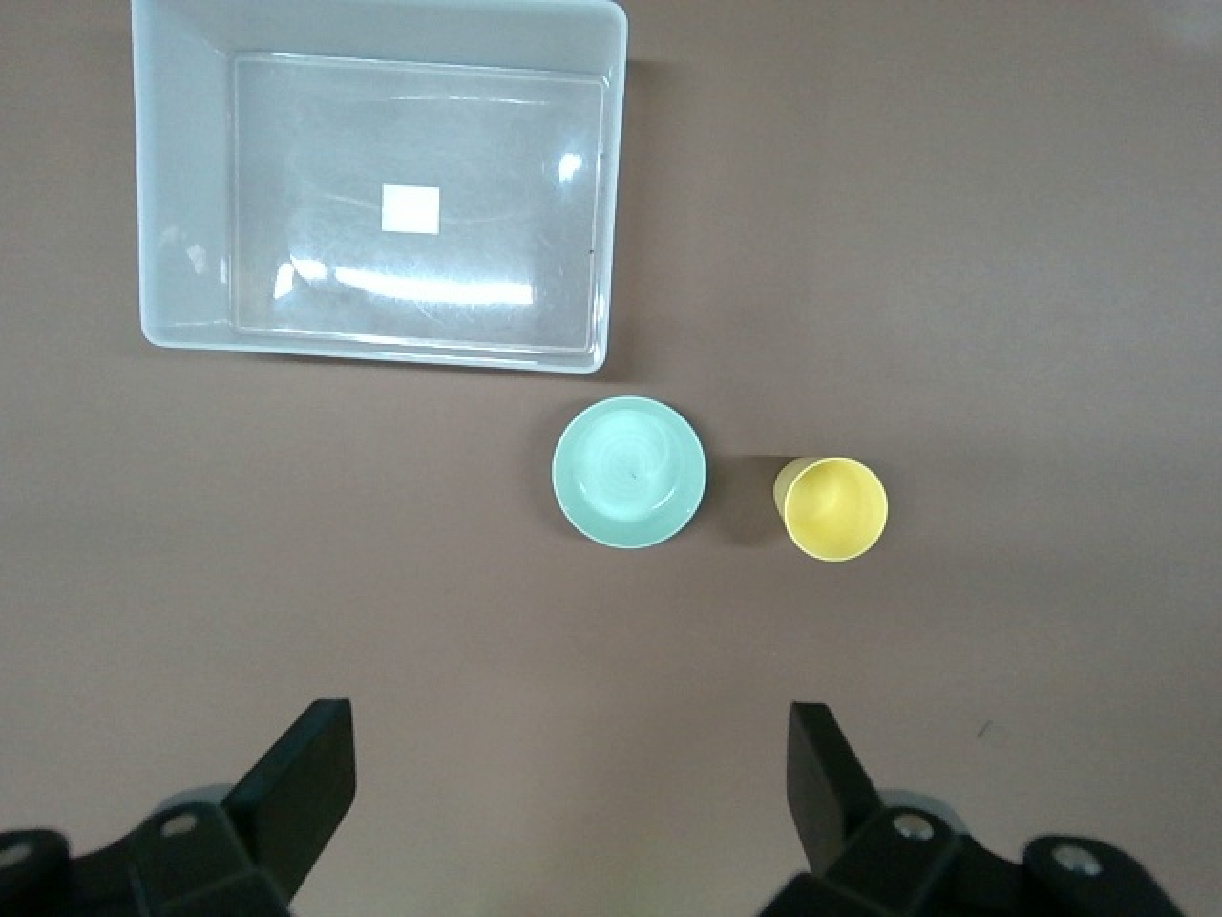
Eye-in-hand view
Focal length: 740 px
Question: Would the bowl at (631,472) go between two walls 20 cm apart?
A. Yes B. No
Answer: A. Yes

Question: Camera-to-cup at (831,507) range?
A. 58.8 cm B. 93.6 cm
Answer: A. 58.8 cm

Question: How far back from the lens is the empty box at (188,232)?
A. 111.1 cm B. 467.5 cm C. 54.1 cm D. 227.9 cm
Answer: C. 54.1 cm

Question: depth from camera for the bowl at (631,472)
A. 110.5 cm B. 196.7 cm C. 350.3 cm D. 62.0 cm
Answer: D. 62.0 cm

